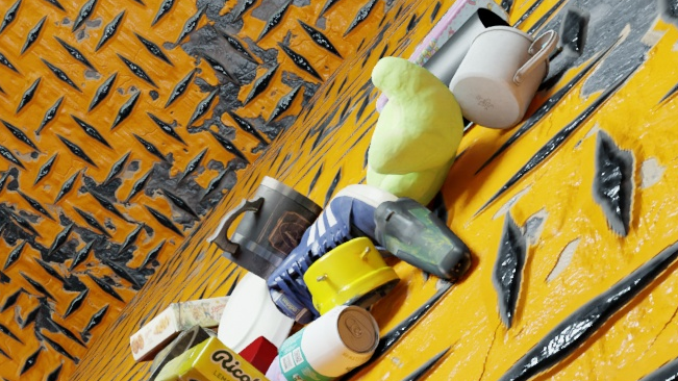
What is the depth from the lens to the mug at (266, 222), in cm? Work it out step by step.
Edge pixels: (291, 187), (236, 263)
Real size parallel to the image plane ≈ 11.0 cm
Size in pixels = √((291 − 236)² + (263 − 187)²) = 94 px
Focal length ≈ 960 px
Depth = focal length × real size ÷ size in pixels = 960 × 11.0 ÷ 94 = 112.3 cm
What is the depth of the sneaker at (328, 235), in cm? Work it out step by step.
Edge pixels: (373, 186), (282, 312)
Real size parallel to the image plane ≈ 16.5 cm
Size in pixels = √((373 − 282)² + (312 − 186)²) = 155 px
Depth = focal length × real size ÷ size in pixels = 960 × 16.5 ÷ 155 = 102.2 cm
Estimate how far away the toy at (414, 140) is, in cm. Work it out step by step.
Edge pixels: (419, 65), (412, 199)
Real size parallel to the image plane ≈ 13.9 cm
Size in pixels = √((419 − 412)² + (199 − 65)²) = 134 px
Depth = focal length × real size ÷ size in pixels = 960 × 13.9 ÷ 134 = 99.6 cm
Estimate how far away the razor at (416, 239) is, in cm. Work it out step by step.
Edge pixels: (378, 205), (464, 273)
Real size parallel to the image plane ≈ 9.7 cm
Size in pixels = √((464 − 378)² + (273 − 205)²) = 110 px
Depth = focal length × real size ÷ size in pixels = 960 × 9.7 ÷ 110 = 84.7 cm
